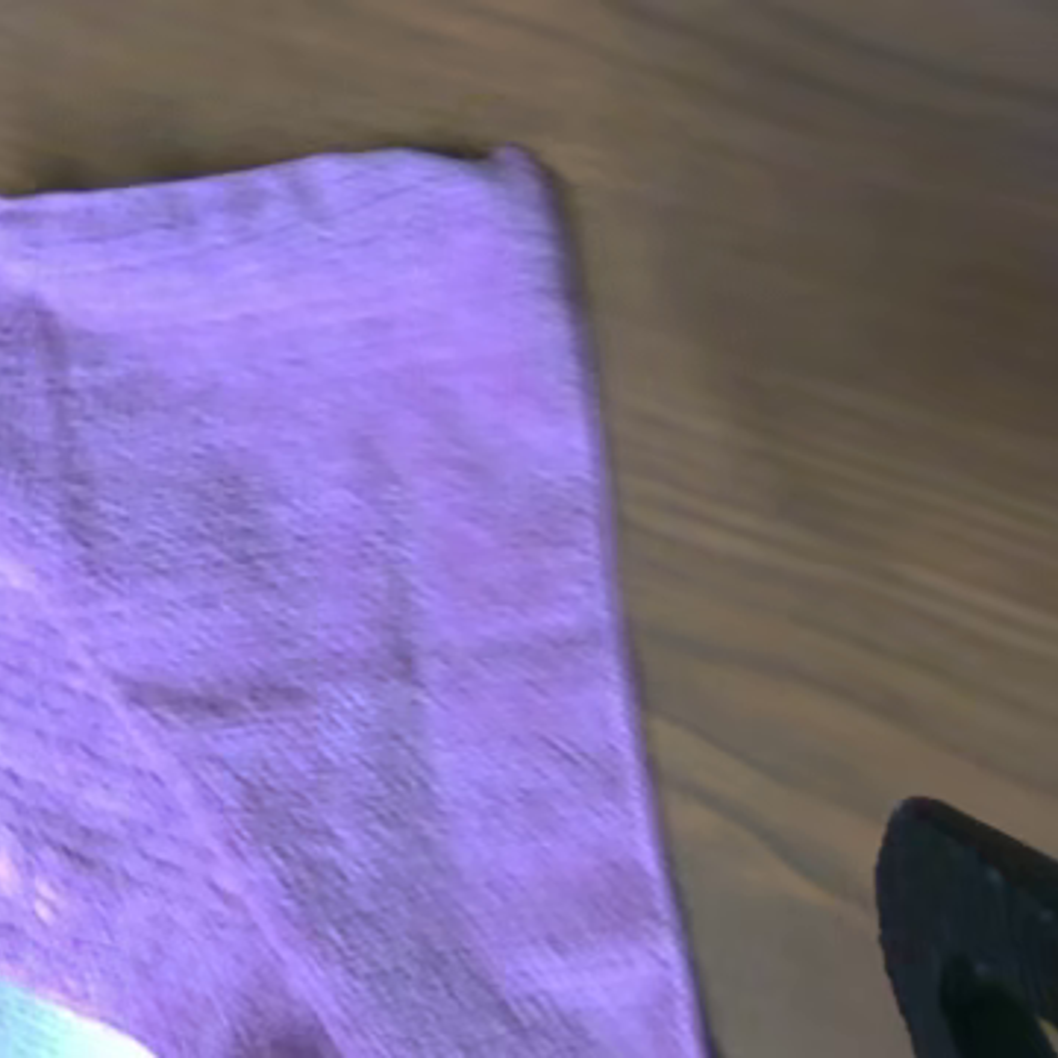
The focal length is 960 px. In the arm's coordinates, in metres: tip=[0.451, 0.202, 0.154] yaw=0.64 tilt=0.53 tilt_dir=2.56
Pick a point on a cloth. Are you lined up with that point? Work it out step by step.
Cloth: at (251, 715)
Spot straight below the gripper: (525, 695)
Error right in the picture ≈ -0.078 m
Error up in the picture ≈ -0.008 m
Picture right, in the arm's axes = (cos(yaw), sin(yaw)) = (cos(0.64), sin(0.64)) = (0.802, 0.597)
Picture up, in the arm's axes = (-sin(yaw), cos(yaw)) = (-0.597, 0.802)
Move = error right × picture right + error up × picture up = -0.078 × (0.802, 0.597) + (-0.008) × (-0.597, 0.802) = (-0.058, -0.053) m
Goal = tip + move = (0.451, 0.202) + (-0.058, -0.053) = (0.393, 0.149) m
Distance to move = √((-0.058)² + (-0.053)²) = 0.079 m
Lined up (within 0.02 m)? 0.079 ≥ 0.02, so no
